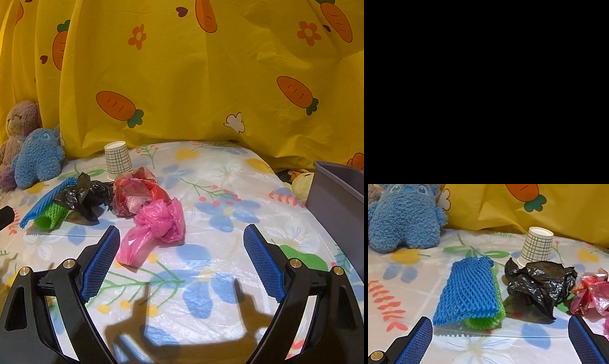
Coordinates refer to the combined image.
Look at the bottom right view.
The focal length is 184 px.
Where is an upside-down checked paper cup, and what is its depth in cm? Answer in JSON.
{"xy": [537, 243], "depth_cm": 35.0}
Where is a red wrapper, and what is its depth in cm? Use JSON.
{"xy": [595, 292], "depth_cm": 24.6}
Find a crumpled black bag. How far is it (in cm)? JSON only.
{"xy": [540, 285], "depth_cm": 24.2}
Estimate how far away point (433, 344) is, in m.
0.188
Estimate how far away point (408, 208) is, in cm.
33.9
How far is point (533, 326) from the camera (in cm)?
24.1
